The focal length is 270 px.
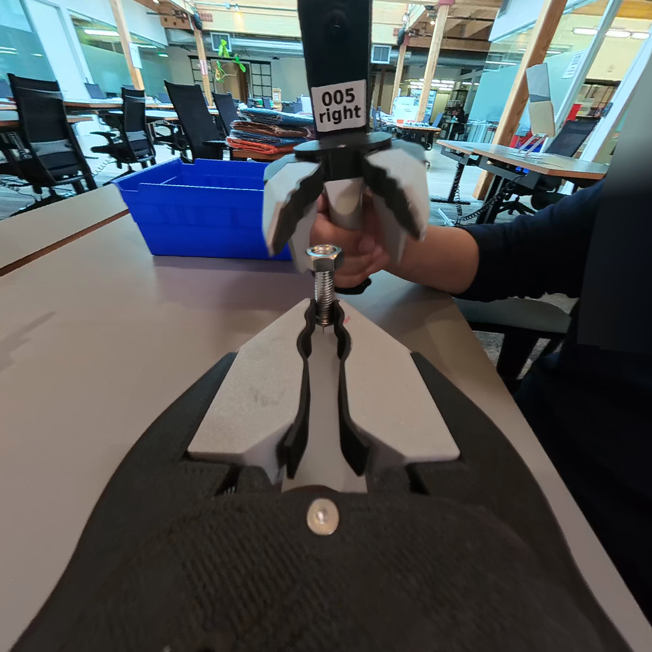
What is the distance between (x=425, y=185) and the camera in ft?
0.44

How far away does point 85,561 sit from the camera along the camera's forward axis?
47 mm

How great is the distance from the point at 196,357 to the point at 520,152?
10.643 ft

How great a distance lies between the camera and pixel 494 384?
251mm

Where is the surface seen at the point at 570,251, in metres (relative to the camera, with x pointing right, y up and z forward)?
(0.269, 0.082, 0.301)

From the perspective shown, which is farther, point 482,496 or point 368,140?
point 368,140

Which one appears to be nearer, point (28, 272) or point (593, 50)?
point (28, 272)

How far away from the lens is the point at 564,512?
0.17 meters

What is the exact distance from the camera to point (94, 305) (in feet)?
1.01

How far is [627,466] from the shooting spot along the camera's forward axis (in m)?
0.22

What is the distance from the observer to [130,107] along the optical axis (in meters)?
2.86

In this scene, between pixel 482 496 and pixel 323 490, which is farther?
pixel 323 490

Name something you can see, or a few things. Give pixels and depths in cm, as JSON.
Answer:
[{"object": "grey table", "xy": [141, 317], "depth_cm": 29.8}, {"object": "blue bin", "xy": [197, 211], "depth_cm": 36.6}, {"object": "silver hex nut", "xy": [324, 259], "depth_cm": 12.2}, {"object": "silver bolt", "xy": [324, 296], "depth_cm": 13.2}]

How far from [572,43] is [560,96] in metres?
0.62

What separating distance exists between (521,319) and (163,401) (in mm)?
513

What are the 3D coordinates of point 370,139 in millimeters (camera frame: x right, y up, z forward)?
(32, 133, 196)

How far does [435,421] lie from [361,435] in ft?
0.07

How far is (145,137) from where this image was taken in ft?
10.70
